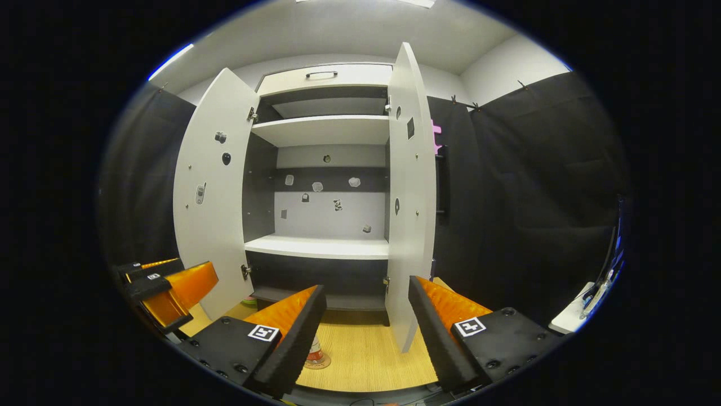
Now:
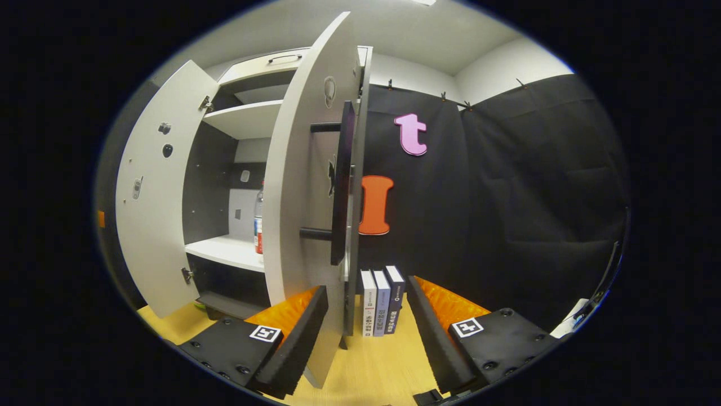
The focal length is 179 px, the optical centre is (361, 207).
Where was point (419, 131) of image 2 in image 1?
[435, 133]
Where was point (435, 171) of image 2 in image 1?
[451, 169]
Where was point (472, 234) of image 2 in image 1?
[487, 223]
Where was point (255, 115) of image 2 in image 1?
[302, 127]
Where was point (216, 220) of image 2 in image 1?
[265, 220]
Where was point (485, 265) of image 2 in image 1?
[499, 251]
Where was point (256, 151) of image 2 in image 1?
[297, 157]
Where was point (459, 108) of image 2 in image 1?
[469, 109]
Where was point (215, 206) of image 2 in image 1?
[264, 208]
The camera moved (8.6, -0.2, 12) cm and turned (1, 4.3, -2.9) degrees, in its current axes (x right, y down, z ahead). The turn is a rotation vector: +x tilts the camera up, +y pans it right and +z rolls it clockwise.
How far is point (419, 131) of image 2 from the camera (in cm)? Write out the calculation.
Same point in image 1: (435, 133)
Lens distortion: too large to triangulate
Depth ≈ 84.5 cm
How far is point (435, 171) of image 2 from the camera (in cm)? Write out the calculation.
Same point in image 1: (451, 169)
Lens distortion: too large to triangulate
Depth ≈ 83.9 cm
